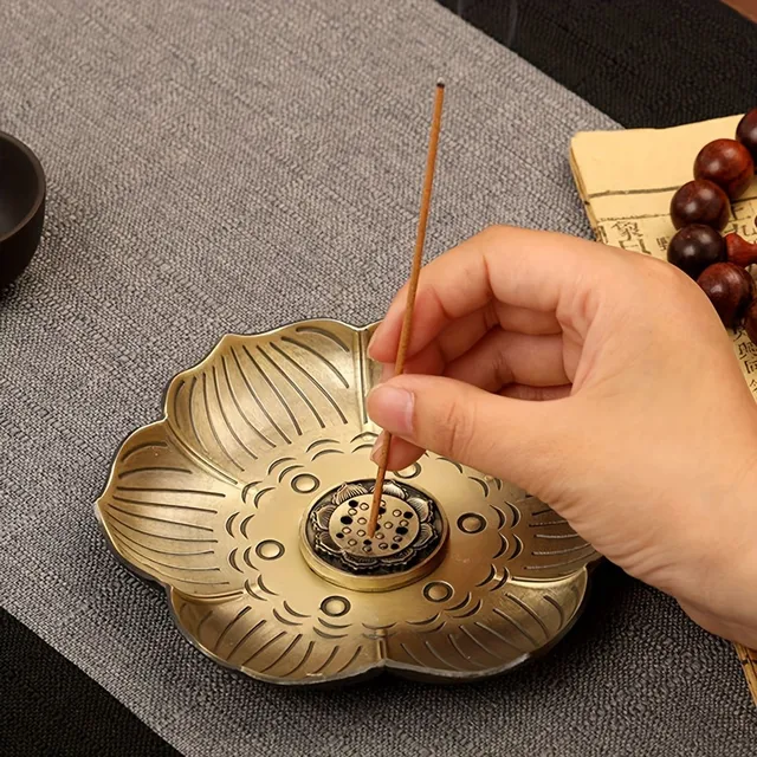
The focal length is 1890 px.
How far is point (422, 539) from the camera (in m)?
0.461
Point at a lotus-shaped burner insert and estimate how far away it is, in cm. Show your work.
Location: (306, 537)
Edges: (129, 438), (565, 629)
Span in the image = √((565 − 129)² + (629 − 438)²) = 476 px
True span ≈ 11.7 cm
Depth = focal length × true span / span in the image = 1890 × 11.7 / 476 = 46.5 cm
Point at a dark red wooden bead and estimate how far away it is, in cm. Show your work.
Location: (728, 291)
Edges: (716, 263), (739, 322)
Span in the image = √((739 − 716)² + (322 − 263)²) = 63 px
True span ≈ 1.8 cm
Depth = focal length × true span / span in the image = 1890 × 1.8 / 63 = 54.0 cm
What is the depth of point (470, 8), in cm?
66.9
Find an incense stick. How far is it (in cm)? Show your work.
Location: (411, 295)
Edges: (371, 536), (442, 85)
Span in the image = √((442 − 371)² + (536 − 85)²) = 457 px
True span ≈ 10.3 cm
Depth = focal length × true span / span in the image = 1890 × 10.3 / 457 = 42.6 cm
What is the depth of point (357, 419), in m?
0.493
